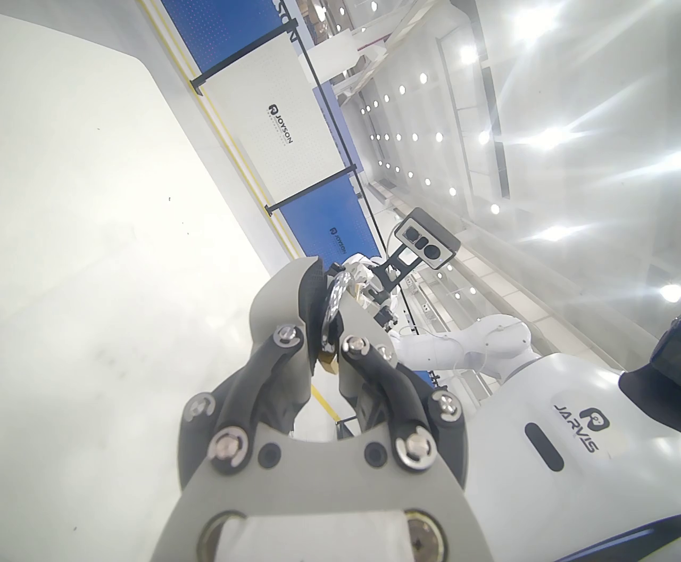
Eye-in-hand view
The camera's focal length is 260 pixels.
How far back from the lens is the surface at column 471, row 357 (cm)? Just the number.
53.7
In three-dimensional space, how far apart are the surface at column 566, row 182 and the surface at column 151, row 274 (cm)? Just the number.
556.5
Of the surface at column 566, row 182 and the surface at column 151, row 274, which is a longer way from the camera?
surface at column 566, row 182
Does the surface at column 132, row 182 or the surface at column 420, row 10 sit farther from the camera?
surface at column 420, row 10
